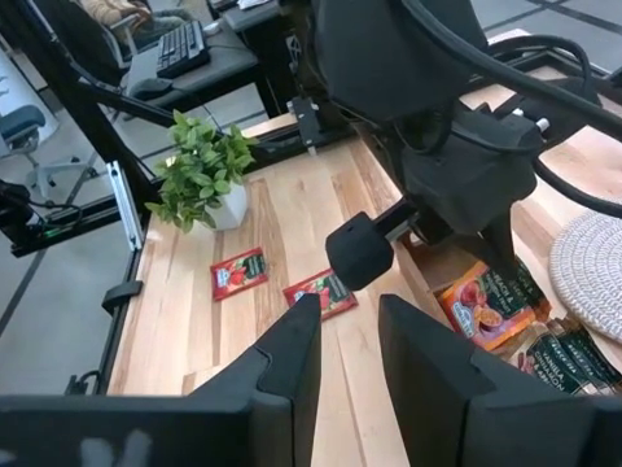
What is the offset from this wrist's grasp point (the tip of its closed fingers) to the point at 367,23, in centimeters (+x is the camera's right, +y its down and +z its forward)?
(1.1, -9.9, 5.2)

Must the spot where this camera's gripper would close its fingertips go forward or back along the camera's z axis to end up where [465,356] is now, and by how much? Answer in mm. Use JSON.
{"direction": "back", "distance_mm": 38}

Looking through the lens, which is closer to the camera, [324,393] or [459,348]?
[459,348]

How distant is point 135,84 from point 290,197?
2.201ft

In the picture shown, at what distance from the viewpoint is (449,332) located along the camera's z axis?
82mm

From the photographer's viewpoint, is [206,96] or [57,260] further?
[57,260]

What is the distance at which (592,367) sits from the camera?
0.893 ft

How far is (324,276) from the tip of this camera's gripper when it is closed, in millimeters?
391

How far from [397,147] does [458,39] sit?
0.083 meters

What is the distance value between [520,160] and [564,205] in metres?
0.327

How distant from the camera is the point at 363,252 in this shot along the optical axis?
0.262 m

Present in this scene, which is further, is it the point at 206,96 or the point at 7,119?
the point at 7,119

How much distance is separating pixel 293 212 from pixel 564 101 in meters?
0.471

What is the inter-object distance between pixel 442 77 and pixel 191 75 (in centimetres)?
100.7

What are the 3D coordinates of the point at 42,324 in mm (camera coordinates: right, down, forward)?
(-1326, 451, 2058)

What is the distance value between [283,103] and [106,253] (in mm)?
1747

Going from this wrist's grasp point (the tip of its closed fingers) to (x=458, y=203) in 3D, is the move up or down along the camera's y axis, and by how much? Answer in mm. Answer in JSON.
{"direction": "up", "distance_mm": 34}

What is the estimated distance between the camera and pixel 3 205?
28.09 inches

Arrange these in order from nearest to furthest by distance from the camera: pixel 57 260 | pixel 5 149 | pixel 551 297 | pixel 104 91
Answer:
pixel 551 297 < pixel 104 91 < pixel 57 260 < pixel 5 149

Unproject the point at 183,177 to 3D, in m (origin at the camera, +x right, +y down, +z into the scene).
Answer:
(-0.166, -0.073, 0.550)

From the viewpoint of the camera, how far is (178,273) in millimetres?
600

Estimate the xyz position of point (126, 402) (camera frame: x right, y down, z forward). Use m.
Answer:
(-0.016, 0.015, 0.036)

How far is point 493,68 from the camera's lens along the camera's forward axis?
162 mm

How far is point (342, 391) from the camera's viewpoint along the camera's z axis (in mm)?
391

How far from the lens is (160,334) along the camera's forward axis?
52.1 cm

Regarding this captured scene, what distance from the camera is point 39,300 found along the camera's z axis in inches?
87.69

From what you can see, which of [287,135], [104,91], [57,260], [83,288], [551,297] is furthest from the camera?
[57,260]
